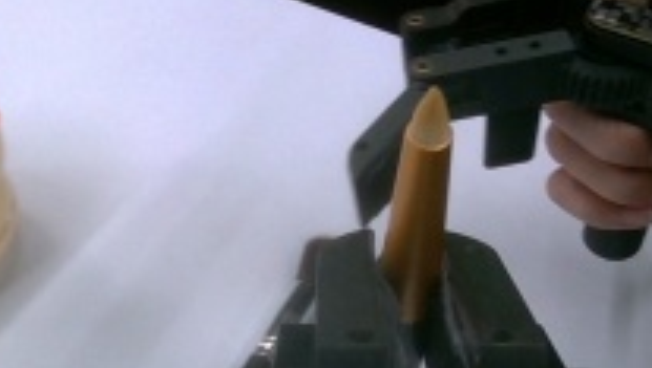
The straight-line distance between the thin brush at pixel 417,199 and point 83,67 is 38.0cm.
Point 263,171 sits 38.0cm from the camera.
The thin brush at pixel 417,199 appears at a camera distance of 8.7cm.
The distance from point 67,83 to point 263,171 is 13.3cm.
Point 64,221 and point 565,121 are 23.1cm apart.
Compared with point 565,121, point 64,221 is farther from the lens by 10.2cm.
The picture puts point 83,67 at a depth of 42.5cm.
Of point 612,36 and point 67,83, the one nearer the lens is point 612,36.
